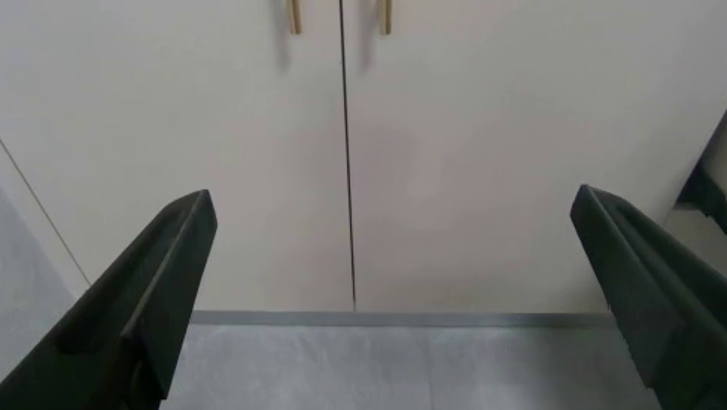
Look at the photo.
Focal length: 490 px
### Tell me how far into the scene point (368, 249) sits, measured from the camera. (Unit: millimetres)
Roughly 711 millimetres from the viewpoint.

### Please determine how far apart point (537, 339) and point (702, 212) are. (Unit: millimetres)
Roughly 380 millimetres in a straight line.

### Find the distance between point (392, 221) and the camera. (Unit: millimetres)
Around 674 millimetres.

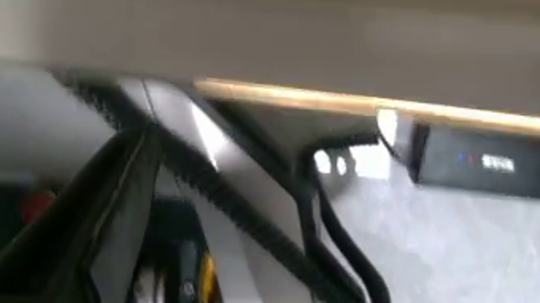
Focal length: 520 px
### Tell me how far into the scene point (489, 210) sits, measured from the camera. (Unit: millimetres)
Roughly 751 millimetres from the viewpoint.

### Please determine how far apart point (445, 156) and point (489, 210) are. (Unit: millimetres)
Roughly 132 millimetres in a straight line.

### Find the distance between point (227, 184) and the camera. (Unit: millimetres)
Around 472 millimetres.

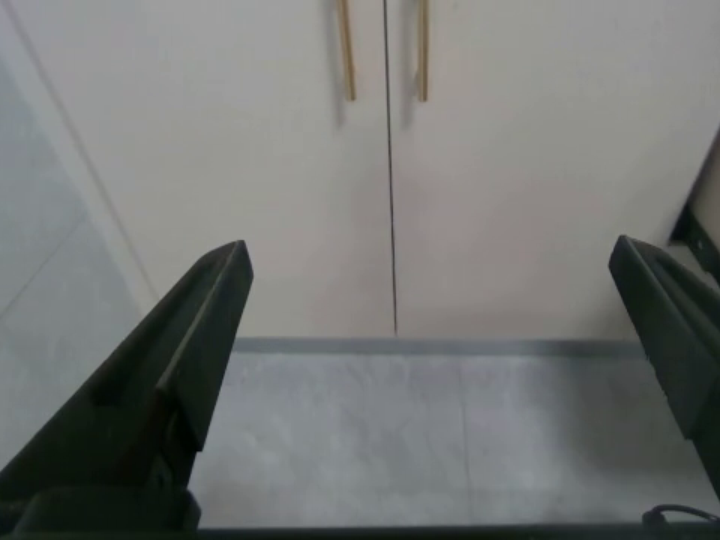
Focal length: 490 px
### Tell me how far into the scene point (117, 44) sits, measured from the camera. (Unit: millimetres)
Roughly 599 millimetres from the viewpoint.

### Please determine how far apart point (603, 497) and point (458, 212) are. (Unit: millimetres)
Roughly 542 millimetres in a straight line.

### Find the distance between point (329, 345) and the camera. (Unit: millimetres)
Around 1045 millimetres.

